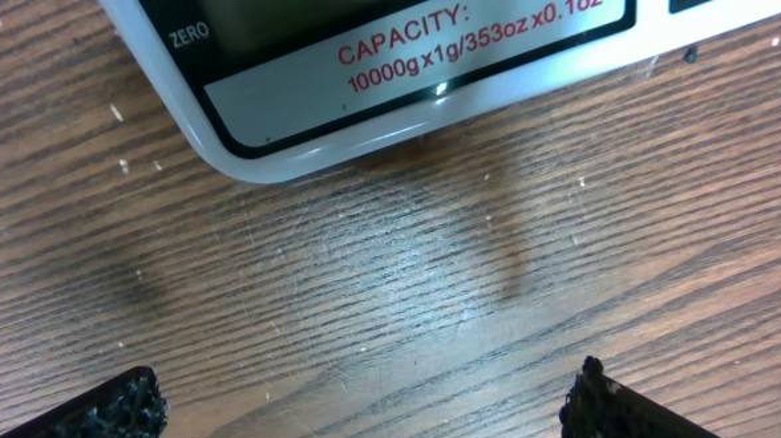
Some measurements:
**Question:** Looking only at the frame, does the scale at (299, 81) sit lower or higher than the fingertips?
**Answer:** higher

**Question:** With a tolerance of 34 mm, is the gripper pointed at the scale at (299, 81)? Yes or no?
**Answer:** no

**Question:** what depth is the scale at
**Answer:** 67 mm

